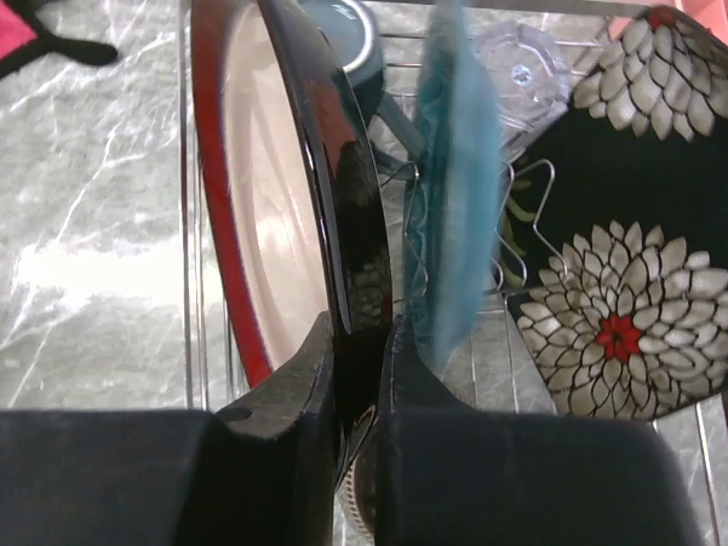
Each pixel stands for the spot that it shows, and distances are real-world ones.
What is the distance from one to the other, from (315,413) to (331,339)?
0.130ft

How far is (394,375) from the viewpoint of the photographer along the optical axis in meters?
0.10

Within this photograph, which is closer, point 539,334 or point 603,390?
point 603,390

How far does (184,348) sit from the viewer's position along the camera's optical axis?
0.33 m

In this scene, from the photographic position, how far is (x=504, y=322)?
0.37 meters

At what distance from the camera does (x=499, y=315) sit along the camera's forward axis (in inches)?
14.69

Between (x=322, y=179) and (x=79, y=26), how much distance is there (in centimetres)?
35.1

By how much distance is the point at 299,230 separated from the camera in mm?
205

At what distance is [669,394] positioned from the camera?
25.1cm

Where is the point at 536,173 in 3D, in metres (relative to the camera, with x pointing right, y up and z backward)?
(0.118, 0.068, -0.323)

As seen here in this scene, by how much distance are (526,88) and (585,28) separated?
224mm

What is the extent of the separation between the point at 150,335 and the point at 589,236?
11.76 inches

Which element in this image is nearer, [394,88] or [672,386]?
[672,386]

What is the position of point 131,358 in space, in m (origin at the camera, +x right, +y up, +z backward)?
(-0.156, -0.058, -0.325)

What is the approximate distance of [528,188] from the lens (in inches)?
12.96

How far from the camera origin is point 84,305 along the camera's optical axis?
32.5 centimetres

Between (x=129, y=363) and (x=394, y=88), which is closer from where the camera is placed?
(x=129, y=363)

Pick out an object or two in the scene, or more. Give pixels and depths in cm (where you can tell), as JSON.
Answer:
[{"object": "round blue plate", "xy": [458, 187]}, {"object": "glossy round black plate", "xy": [347, 211], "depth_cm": 11.7}]
